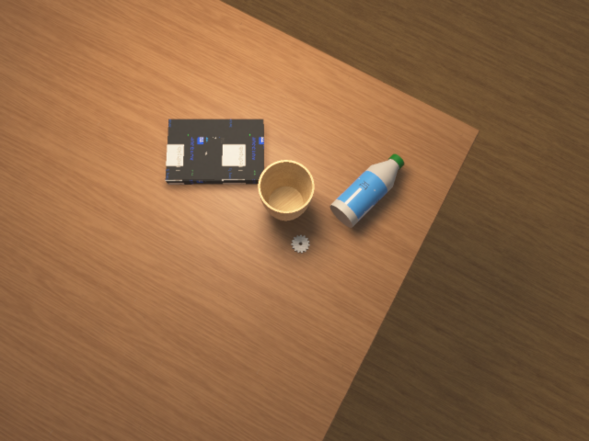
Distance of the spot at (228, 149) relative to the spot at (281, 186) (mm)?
~124 mm.
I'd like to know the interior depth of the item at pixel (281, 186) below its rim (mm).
~96 mm.
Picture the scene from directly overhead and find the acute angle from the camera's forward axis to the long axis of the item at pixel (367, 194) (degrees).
~40 degrees.
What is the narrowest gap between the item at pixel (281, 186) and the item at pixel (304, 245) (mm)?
~31 mm.
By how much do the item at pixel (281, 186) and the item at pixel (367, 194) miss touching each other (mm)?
~40 mm.
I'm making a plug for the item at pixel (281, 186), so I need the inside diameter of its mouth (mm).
~91 mm.
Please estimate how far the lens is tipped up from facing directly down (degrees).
~15 degrees.
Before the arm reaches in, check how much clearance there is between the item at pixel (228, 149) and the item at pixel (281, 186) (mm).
~17 mm.
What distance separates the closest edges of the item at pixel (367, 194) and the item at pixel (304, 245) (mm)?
~69 mm.
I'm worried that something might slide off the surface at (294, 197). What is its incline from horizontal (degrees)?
~0 degrees.
